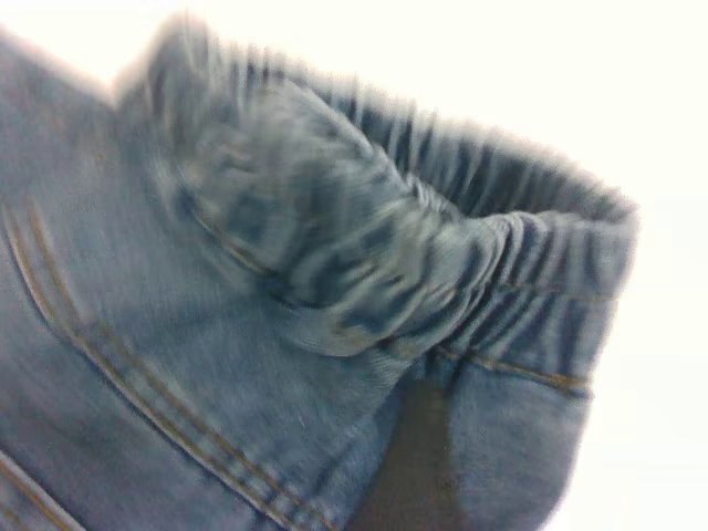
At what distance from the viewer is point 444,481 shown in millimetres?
91

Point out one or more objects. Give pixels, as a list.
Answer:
- ruffled waistband (443,256)

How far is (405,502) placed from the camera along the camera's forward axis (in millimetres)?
86
